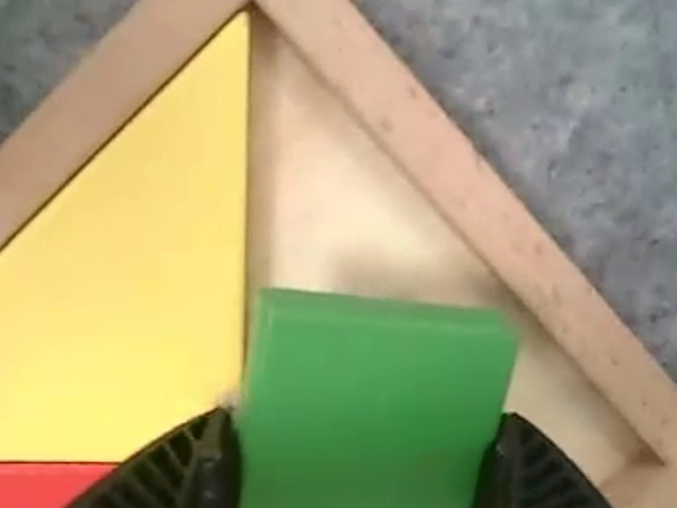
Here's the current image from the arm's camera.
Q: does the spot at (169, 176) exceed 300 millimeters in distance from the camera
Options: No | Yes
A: No
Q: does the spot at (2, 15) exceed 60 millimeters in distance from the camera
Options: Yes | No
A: Yes
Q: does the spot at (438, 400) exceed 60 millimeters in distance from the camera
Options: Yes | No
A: Yes
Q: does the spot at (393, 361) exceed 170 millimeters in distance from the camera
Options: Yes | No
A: No
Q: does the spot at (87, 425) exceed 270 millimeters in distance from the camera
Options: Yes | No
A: No
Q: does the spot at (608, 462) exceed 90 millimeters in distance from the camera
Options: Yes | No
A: Yes
